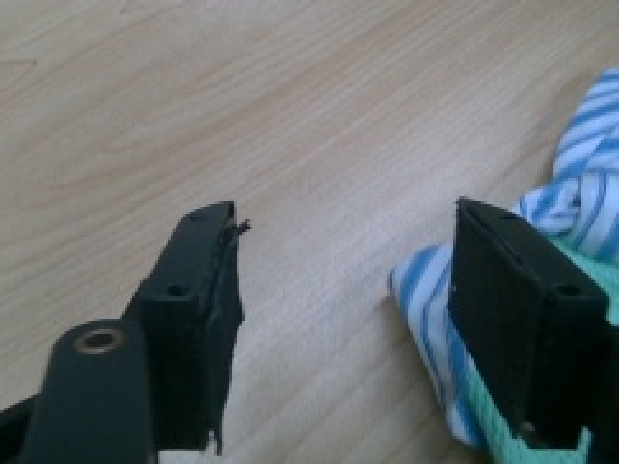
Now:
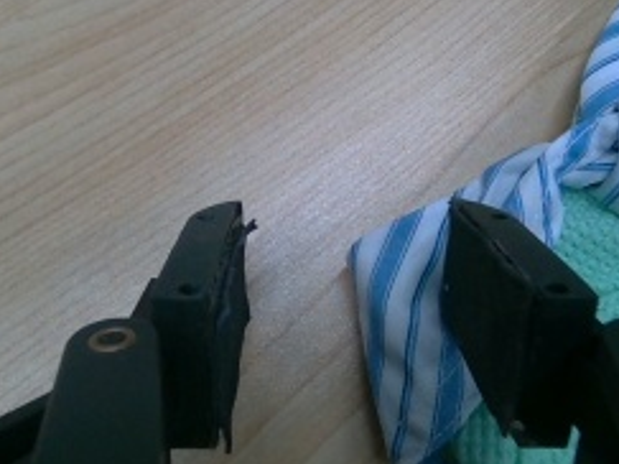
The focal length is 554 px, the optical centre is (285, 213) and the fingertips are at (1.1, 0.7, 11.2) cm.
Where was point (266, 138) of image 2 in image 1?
[324, 206]
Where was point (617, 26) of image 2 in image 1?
[582, 116]
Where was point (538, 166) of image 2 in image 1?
[521, 209]
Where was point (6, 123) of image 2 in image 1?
[135, 199]
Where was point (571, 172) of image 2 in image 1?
[546, 218]
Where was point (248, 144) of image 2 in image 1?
[311, 210]
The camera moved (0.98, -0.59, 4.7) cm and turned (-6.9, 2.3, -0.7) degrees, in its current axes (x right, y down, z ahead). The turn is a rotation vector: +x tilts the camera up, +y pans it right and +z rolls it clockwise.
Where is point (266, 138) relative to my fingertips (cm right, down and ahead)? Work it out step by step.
Match in image 1: (324, 206)
Lens distortion: small
Corrected for the turn = (324, 206) rotated by (6.9, -2.3, 0.7) degrees = (302, 139)
Parallax in x = 302 - 266 = 36 px
Pixels from centre = 302 - 285 = 17 px
Depth = (focal length · move right - pixels from centre · move ahead) / parallax = (554 · 0.98 - 17 · 4.7) / 36 = (542.92 - 79.9) / 36 = 463.02 / 36 = 12.9 cm
Right of the camera = (x - centre x) · depth / focal length = (266 - 285) · 12.9 / 554 = -0.4 cm
Down from the camera = (y - centre y) · depth / focal length = (138 - 213) · 12.9 / 554 = -1.7 cm
Offset = (right, down, depth) - fingertips = (-0.4, -1.7, 12.9) - (1.1, 0.7, 11.2) = (-1.5, -2.4, 1.7) cm
Between the fingers? no
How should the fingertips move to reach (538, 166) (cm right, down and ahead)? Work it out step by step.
Match in image 1: (521, 209)
Lens distortion: small
Corrected for the turn = (521, 209) rotated by (6.9, -2.3, 0.7) degrees = (497, 145)
Parallax in x = 497 - 538 = -41 px
Pixels from centre = 497 - 285 = 212 px
Depth = (focal length · move right - pixels from centre · move ahead) / parallax = (554 · 0.98 - 212 · 4.7) / (-41) = (542.92 - 996.4) / (-41) = -453.48 / (-41) = 11.1 cm
Right of the camera = (x - centre x) · depth / focal length = (538 - 285) · 11.1 / 554 = 5.1 cm
Down from the camera = (y - centre y) · depth / focal length = (166 - 213) · 11.1 / 554 = -0.9 cm
Offset = (right, down, depth) - fingertips = (5.1, -0.9, 11.1) - (1.1, 0.7, 11.2) = (4.0, -1.6, -0.1) cm
Between the fingers? maybe
